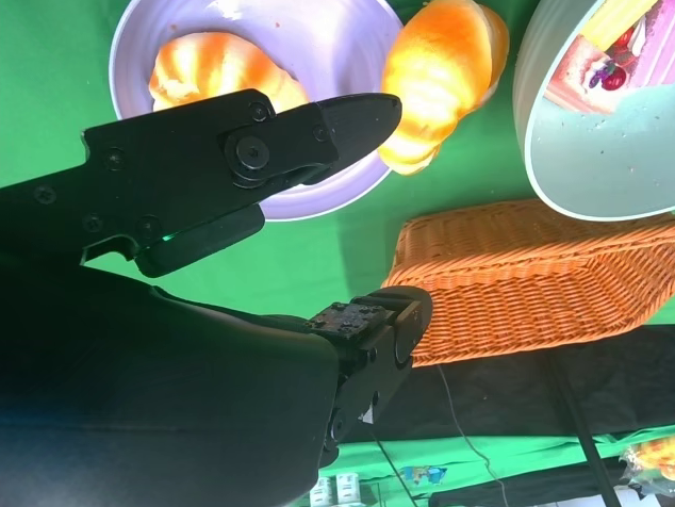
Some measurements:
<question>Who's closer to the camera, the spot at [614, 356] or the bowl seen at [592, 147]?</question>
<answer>The bowl seen at [592, 147]</answer>
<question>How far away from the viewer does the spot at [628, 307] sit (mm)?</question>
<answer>434 millimetres</answer>
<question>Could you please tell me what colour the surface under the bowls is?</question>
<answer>Bright green.</answer>
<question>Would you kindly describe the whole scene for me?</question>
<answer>A black gripper reaches in from the left over a green surface that holds two round containers, one pale purple and one pale grey-green, and a woven orange-brown basket. One bread-like item sits in the purple container and another is by its rim, while the other container holds colourful items that look like cake slices. Dark and green material, cables and a few other objects can be seen beyond.</answer>
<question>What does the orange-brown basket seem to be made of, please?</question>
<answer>It seems to be made of woven wicker or a wicker-like material.</answer>
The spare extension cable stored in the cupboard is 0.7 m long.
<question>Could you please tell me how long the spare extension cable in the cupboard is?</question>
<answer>The spare extension cable is 0.7 m long.</answer>
